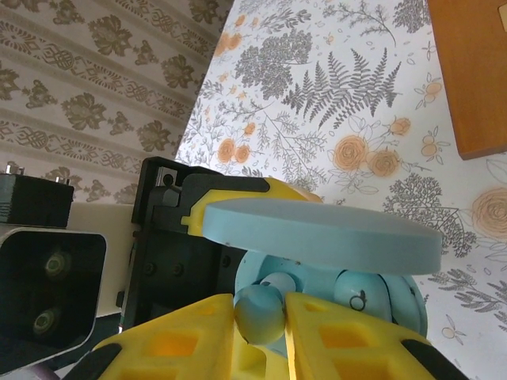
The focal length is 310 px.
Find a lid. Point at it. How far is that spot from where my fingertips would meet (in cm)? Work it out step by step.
Where the fingertips would meet: at (259, 307), depth ≈ 9.3 cm
Lid: at (317, 229), depth ≈ 7.1 cm
Forward = object depth - fingertip depth = 7.1 - 9.3 = -2.2 cm
Right of the fingertips ≈ 1.3 cm
Down from the fingertips ≈ -2.7 cm
Straight-line distance = √(forward² + right² + down²) = √((-2.2)² + 1.3² + (-2.7)²) = 3.7 cm
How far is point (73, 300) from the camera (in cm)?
10.9
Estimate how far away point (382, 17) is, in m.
0.346
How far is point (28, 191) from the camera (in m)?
0.100
